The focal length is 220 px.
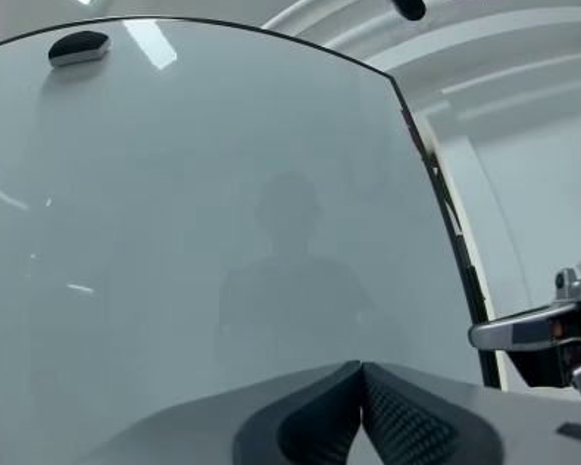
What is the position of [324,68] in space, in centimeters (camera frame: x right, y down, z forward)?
(5.5, -37.5, 45.0)

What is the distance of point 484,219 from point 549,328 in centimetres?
57.1

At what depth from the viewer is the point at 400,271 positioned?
0.918ft

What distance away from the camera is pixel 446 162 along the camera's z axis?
632 mm

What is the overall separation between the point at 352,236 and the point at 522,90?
1.03m

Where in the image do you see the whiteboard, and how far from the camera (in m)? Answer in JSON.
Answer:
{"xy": [186, 217], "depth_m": 0.246}

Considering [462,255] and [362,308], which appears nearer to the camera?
[362,308]

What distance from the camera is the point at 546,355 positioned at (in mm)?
92

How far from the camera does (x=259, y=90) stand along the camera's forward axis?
1.176 ft

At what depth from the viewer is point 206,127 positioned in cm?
30.1

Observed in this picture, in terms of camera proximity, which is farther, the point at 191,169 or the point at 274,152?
the point at 274,152

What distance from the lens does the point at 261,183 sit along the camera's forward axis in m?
0.28

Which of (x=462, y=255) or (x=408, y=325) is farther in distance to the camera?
(x=462, y=255)

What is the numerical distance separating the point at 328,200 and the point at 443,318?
24.8 centimetres

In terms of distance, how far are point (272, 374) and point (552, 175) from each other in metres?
0.93

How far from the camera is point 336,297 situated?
24.5 cm

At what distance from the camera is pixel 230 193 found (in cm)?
26.9

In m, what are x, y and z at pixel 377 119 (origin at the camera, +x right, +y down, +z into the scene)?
(0.169, -0.242, 0.419)
